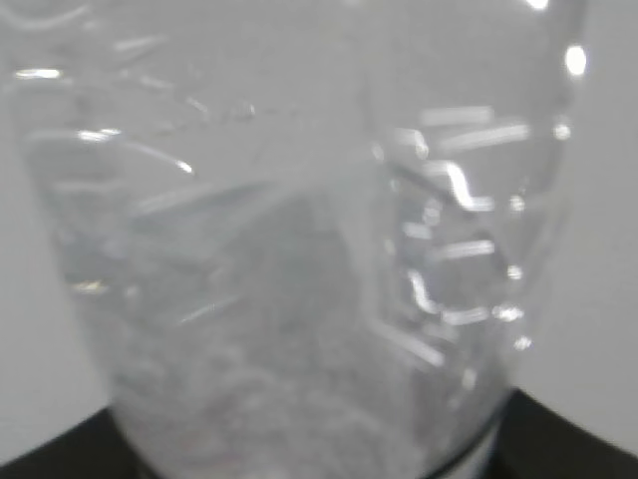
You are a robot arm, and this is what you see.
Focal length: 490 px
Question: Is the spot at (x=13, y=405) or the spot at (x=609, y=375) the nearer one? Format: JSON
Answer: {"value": "spot at (x=609, y=375)"}

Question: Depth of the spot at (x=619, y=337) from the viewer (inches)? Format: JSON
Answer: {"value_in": 8.9}

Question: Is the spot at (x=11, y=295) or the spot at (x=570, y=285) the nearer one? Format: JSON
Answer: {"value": "spot at (x=570, y=285)"}

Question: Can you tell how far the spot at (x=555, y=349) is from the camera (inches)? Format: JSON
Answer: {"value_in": 9.5}

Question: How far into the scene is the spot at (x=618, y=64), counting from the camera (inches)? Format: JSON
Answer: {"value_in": 10.1}

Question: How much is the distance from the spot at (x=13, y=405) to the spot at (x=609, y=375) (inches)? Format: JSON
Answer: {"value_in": 13.9}

